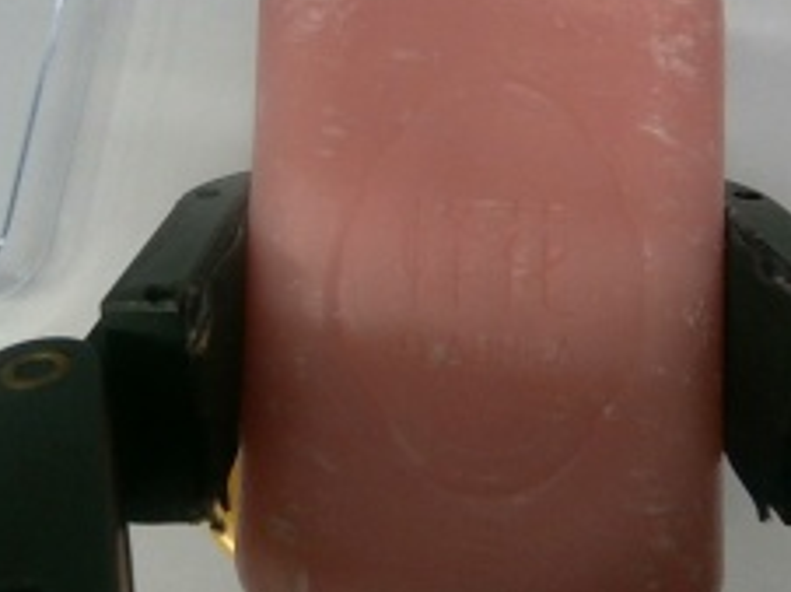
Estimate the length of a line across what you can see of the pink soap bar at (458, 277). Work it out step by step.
Actual size ≈ 4.7 cm
Endpoints: (249, 275), (718, 280)
Size in the image = sqrt((718 - 249)^2 + (280 - 275)^2) = 469 px
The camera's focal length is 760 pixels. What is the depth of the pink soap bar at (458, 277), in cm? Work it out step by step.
Depth = focal length * actual size / size in the image = 760 * 4.7 / 469 = 7.6 cm
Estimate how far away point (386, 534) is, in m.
0.07
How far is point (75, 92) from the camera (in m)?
0.22
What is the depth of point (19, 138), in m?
0.22
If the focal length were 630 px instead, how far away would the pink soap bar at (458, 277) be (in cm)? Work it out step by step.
Depth = focal length * actual size / size in the image = 630 * 4.7 / 469 = 6.3 cm
